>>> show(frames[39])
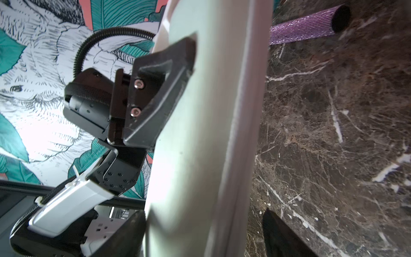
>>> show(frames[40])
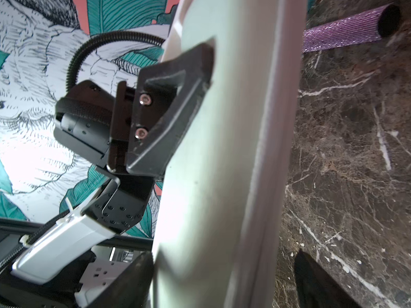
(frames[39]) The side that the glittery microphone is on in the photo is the right.
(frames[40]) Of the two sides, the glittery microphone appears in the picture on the right.
